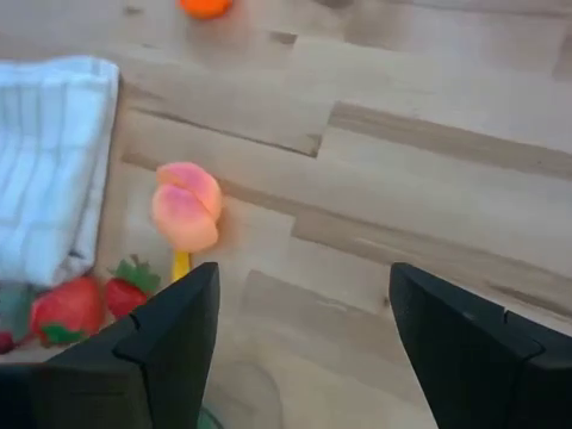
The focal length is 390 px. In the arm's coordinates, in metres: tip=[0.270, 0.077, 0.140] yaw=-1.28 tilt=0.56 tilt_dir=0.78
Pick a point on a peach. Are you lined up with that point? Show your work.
Peach: at (186, 204)
Spot straight below the gripper: (361, 270)
Offset right in the picture ≈ -0.107 m
Offset up in the picture ≈ 0.041 m
Picture right, in the arm's axes = (cos(yaw), sin(yaw)) = (cos(-1.28), sin(-1.28)) = (0.287, -0.958)
Picture up, in the arm's axes = (-sin(yaw), cos(yaw)) = (0.958, 0.287)
Move = offset right × picture right + offset up × picture up = -0.107 × (0.287, -0.958) + 0.041 × (0.958, 0.287) = (0.009, 0.114) m
New position = tip + move = (0.270, 0.077) + (0.009, 0.114) = (0.279, 0.191) m
Length of the move = √(0.009² + 0.114²) = 0.114 m
Lined up (within 0.02 m)? 0.114 ≥ 0.02, so no
